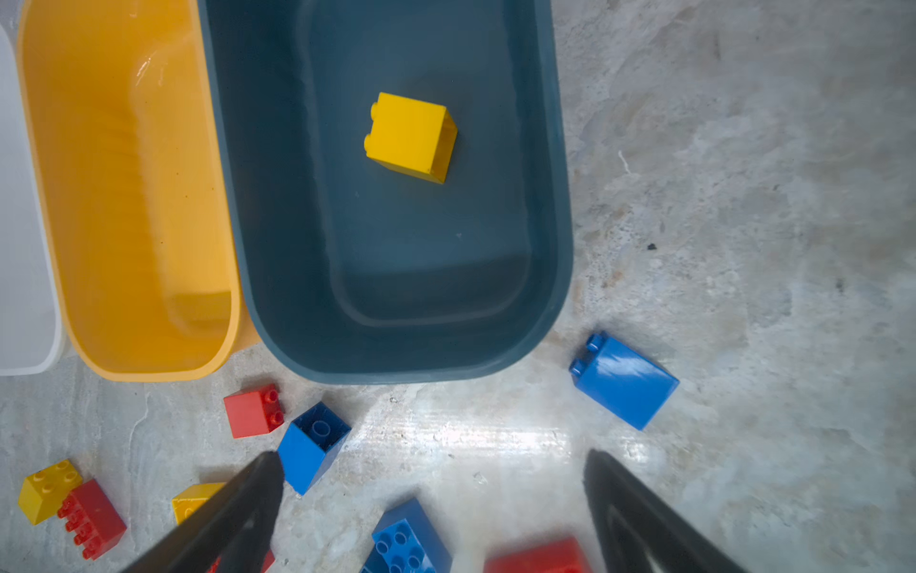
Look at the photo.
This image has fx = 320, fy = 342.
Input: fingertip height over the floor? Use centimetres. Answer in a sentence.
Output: I'd estimate 11.4 cm.
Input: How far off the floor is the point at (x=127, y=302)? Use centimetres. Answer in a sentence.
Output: Its height is 3.3 cm.
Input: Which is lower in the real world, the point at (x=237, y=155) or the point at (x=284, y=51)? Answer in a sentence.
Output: It's the point at (x=284, y=51).
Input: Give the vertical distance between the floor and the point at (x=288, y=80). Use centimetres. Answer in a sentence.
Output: Its height is 1.7 cm.
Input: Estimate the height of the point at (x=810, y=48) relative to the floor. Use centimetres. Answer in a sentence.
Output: It's 0.0 cm up.
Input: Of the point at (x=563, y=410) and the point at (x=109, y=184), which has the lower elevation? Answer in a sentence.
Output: The point at (x=563, y=410) is lower.
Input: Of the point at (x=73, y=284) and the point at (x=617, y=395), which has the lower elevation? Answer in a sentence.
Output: The point at (x=617, y=395) is lower.
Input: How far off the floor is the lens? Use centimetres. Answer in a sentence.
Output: The camera is at 19.8 cm.
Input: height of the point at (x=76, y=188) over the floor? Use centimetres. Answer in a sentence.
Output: It's 4.9 cm up.
